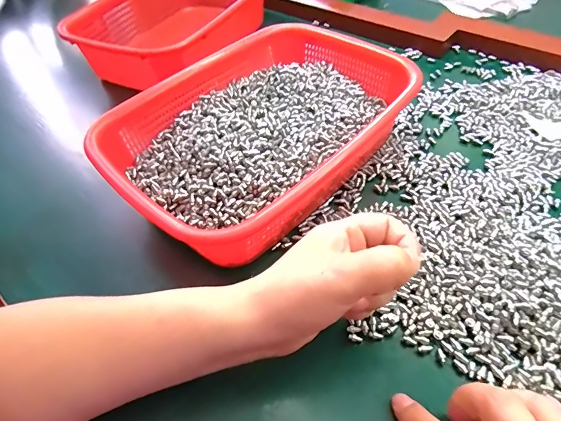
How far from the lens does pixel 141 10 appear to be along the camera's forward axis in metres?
0.582

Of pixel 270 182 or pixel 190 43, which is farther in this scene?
pixel 190 43

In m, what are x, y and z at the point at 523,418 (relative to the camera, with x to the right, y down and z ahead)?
(0.115, 0.098, 0.170)

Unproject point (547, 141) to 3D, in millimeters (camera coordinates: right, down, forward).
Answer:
(271, -70, 366)

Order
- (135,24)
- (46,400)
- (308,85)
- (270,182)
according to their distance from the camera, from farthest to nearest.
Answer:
1. (135,24)
2. (308,85)
3. (270,182)
4. (46,400)

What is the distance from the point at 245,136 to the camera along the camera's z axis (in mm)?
343

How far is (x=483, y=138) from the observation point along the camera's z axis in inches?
14.96

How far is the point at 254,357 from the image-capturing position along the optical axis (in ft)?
0.699

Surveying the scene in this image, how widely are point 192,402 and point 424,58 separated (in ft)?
1.602

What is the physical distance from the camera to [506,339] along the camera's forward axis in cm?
24.5

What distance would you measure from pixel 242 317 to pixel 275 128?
0.690 feet

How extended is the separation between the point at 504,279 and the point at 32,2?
3.341ft

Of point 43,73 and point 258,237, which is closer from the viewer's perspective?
point 258,237

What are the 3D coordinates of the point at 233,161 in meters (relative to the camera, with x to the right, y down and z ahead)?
(-0.042, -0.044, 0.323)

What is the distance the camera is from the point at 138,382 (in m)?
0.217

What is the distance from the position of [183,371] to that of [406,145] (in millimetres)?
301

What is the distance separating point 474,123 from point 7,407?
0.464 meters

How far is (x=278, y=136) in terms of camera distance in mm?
348

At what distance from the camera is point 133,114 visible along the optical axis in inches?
13.71

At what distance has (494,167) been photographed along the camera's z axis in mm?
351

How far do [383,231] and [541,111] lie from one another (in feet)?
0.982

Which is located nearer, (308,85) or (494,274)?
(494,274)

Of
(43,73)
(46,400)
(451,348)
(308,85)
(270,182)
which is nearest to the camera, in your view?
(46,400)
